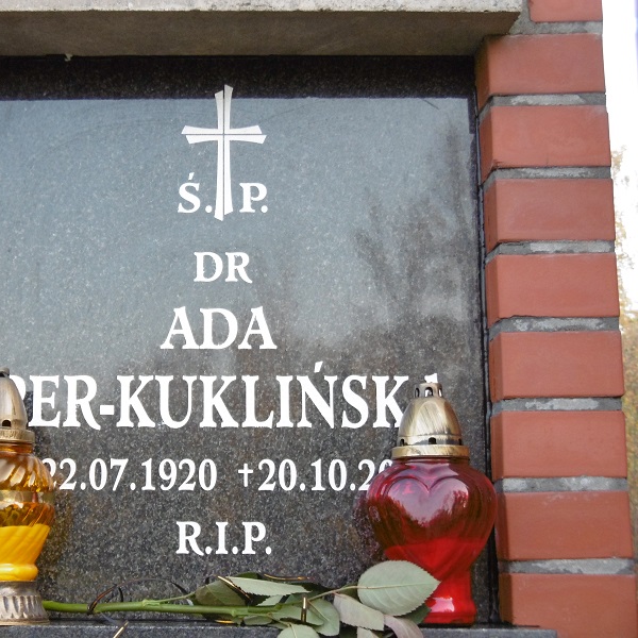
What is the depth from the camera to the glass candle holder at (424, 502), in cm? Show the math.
Edge pixels: (427, 381), (467, 624)
Real size across the view ~ 24.0 cm
Size in the image = sqrt((467 - 427)**2 + (624 - 381)**2) = 246 px
Focal length ~ 1450 px
Depth = focal length * real size / size in the image = 1450 * 24.0 / 246 = 141.5 cm
